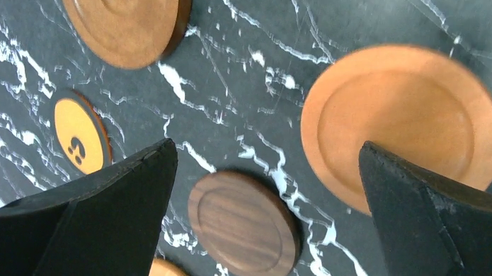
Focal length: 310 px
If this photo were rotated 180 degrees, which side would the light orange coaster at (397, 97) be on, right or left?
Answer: left
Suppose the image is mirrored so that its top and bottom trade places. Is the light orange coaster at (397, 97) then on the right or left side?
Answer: right
